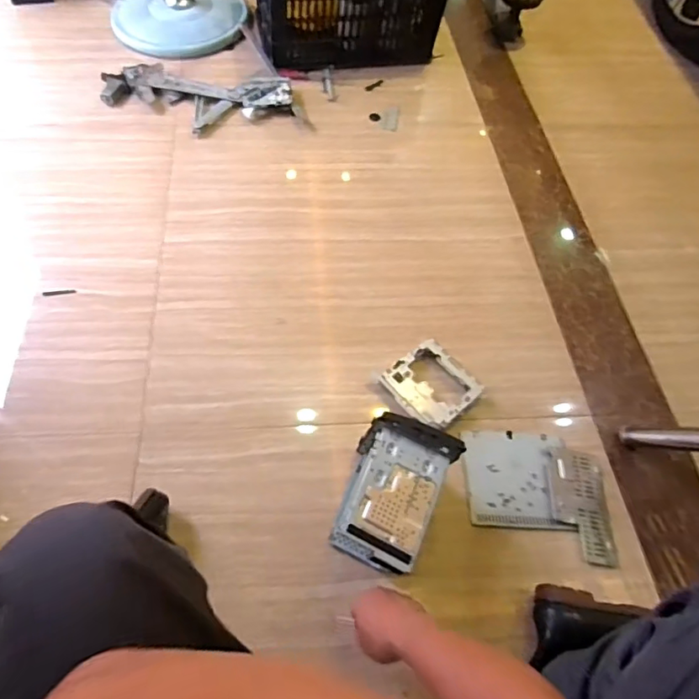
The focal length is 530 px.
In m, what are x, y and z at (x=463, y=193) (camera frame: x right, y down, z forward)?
(0.273, -0.388, 1.303)

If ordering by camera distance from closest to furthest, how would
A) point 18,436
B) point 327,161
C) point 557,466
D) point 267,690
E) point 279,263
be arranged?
point 267,690 < point 18,436 < point 557,466 < point 279,263 < point 327,161

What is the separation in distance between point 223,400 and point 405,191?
2.123 feet

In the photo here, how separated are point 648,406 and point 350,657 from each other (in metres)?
0.71

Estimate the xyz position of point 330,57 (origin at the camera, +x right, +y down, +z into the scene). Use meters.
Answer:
(-0.056, -0.827, 1.435)

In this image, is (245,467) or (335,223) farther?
(335,223)

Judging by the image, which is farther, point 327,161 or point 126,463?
point 327,161

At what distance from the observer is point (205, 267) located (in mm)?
1063

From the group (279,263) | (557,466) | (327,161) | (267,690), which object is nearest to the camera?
(267,690)

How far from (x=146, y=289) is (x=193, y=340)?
0.16 metres

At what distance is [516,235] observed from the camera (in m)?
1.23

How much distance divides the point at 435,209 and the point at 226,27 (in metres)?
0.87

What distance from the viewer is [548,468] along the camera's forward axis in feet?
3.19

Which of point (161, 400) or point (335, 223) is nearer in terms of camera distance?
point (161, 400)

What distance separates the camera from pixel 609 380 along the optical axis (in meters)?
1.09

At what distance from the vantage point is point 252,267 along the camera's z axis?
1.07 m

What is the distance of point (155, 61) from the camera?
1364mm

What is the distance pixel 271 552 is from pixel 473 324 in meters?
0.58

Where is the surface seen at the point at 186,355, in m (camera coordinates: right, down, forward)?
(-0.313, 0.009, 0.985)

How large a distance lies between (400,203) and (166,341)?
0.60 metres

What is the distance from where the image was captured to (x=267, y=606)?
0.80m

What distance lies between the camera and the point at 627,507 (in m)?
0.98

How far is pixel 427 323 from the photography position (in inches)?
42.56
